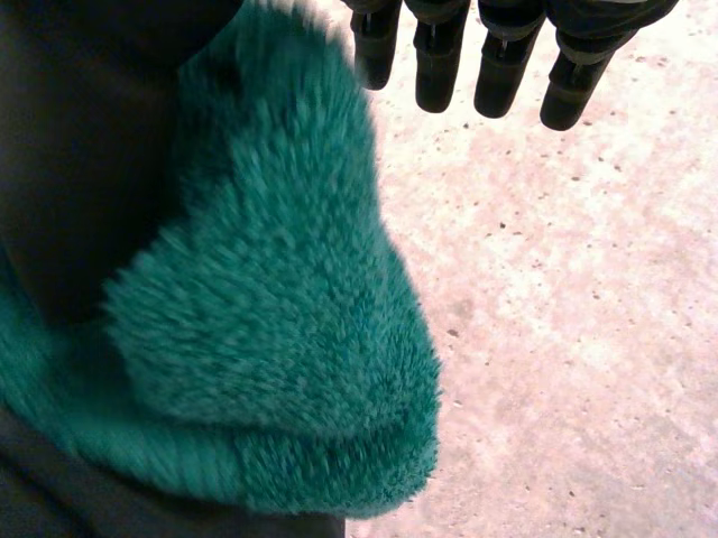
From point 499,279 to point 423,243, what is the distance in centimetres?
10.1

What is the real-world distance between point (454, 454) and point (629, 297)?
279 mm

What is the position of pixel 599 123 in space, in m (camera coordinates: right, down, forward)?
(0.305, -0.177, 0.546)

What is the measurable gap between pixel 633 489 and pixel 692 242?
0.299 m

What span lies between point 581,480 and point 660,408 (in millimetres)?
124

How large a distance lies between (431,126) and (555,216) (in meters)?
0.189

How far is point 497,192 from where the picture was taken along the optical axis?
54.2cm

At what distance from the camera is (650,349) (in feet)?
1.694

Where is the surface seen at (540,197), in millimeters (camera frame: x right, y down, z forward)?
(227, -83, 540)

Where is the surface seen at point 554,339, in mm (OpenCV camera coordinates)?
(236, 87, 522)

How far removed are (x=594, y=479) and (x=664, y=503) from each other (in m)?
0.081

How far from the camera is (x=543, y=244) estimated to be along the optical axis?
1.751 ft

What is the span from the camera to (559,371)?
0.518 m

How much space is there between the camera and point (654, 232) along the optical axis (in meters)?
0.530

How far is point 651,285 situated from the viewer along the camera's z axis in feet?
1.719

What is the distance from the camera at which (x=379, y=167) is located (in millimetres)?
551

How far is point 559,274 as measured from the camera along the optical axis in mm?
529

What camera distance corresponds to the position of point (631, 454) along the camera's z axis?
19.88 inches
